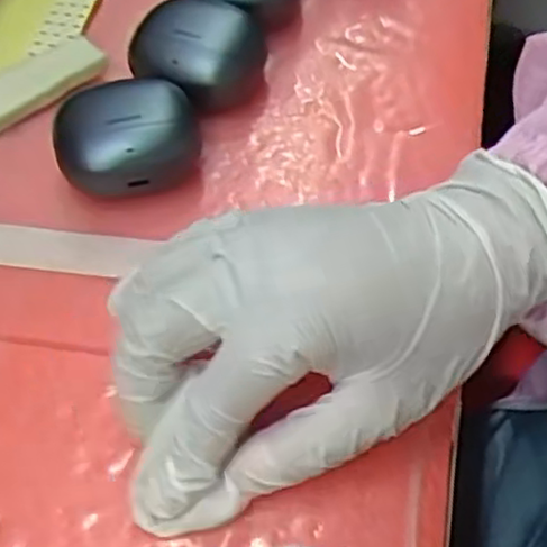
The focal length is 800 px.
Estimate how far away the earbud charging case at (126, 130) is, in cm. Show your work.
Opposite edges: (51, 138), (200, 138)
Physical span ≈ 5.9 cm
Span in the image = 200 - 51 = 149 px
Distance from the camera = focal length × physical span / span in the image = 800 × 5.9 / 149 = 31.7 cm
